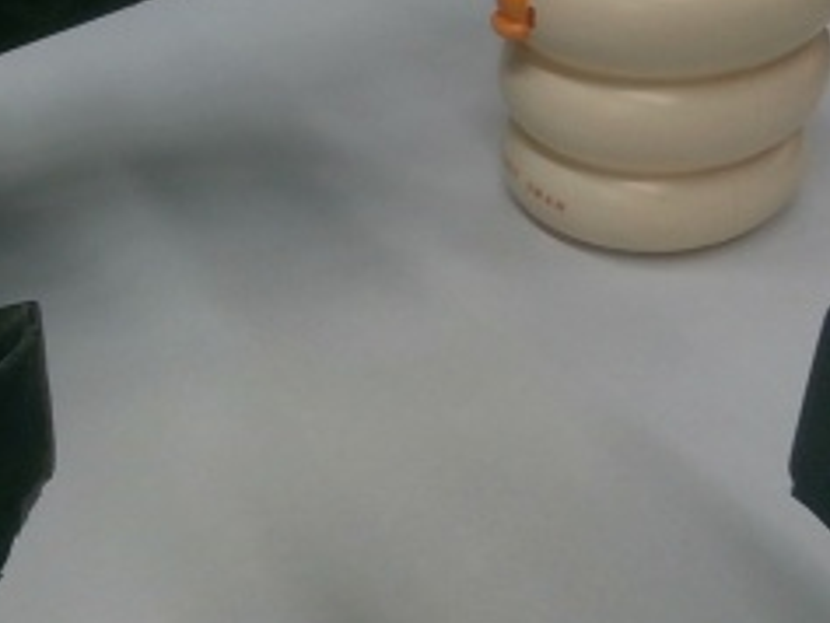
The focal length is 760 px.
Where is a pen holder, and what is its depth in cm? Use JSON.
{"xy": [670, 50], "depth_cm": 20.4}
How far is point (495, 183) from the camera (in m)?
0.30
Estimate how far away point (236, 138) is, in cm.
36.4
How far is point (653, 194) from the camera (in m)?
0.24
